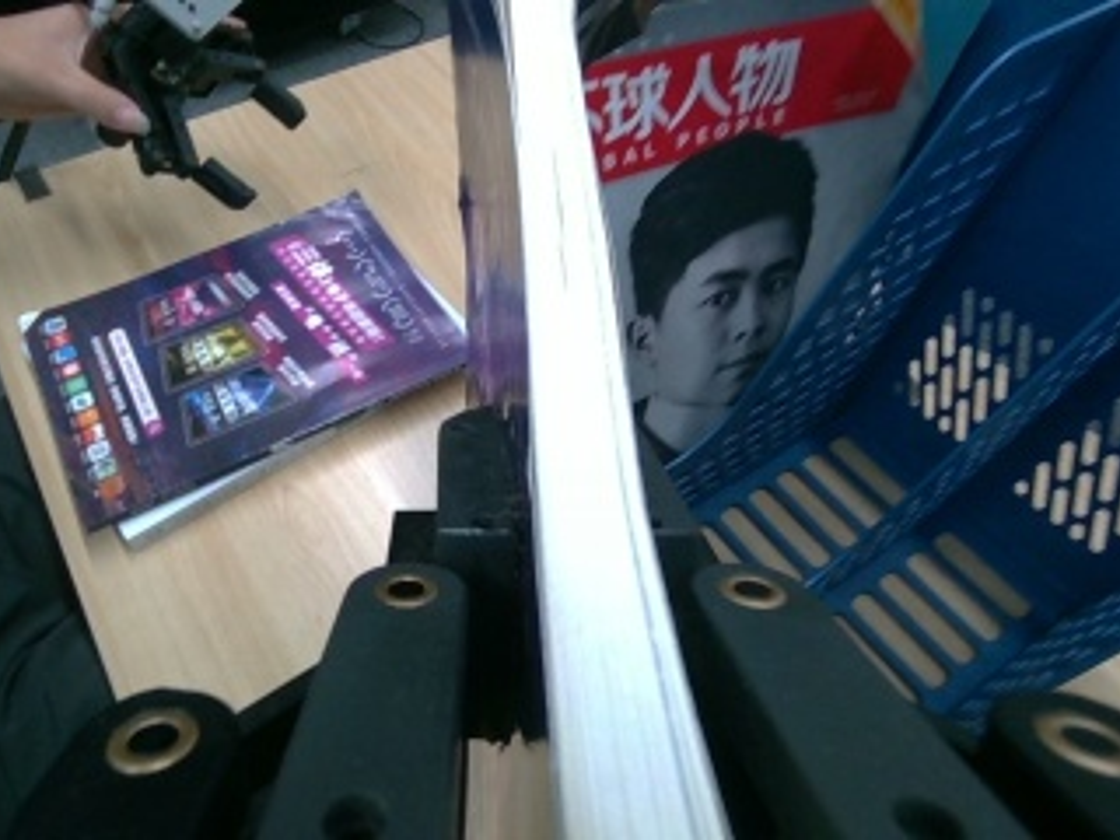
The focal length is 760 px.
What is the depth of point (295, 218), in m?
0.576
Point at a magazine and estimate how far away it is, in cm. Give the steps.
Location: (208, 362)
Edges: (55, 431), (431, 288)
Span in pixels = sqrt((431 - 55)^2 + (431 - 288)^2) = 402 px
Physical span ≈ 26.0 cm
Distance from the camera = focal length * physical span / span in pixels = 760 * 26.0 / 402 = 49.2 cm
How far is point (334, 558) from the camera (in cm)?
44.6
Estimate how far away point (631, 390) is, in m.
0.387
